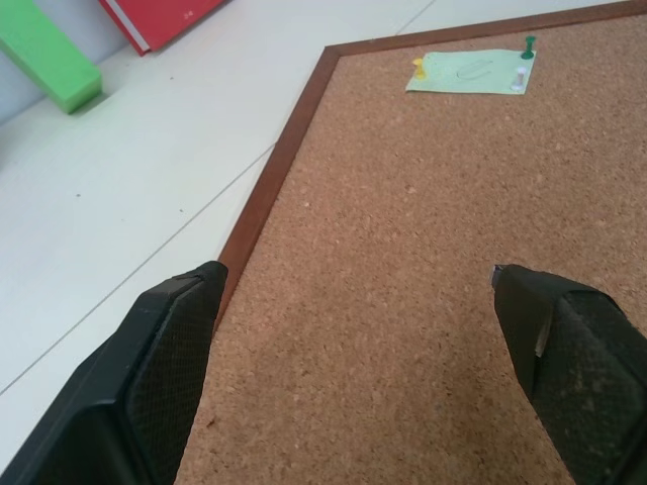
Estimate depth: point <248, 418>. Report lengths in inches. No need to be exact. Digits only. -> 6
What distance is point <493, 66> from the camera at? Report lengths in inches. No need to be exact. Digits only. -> 10
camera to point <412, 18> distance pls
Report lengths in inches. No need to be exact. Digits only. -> 15
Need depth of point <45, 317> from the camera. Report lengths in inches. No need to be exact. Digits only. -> 10
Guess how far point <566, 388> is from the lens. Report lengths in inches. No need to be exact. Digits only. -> 3
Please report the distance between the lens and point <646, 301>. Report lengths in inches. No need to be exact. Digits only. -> 6
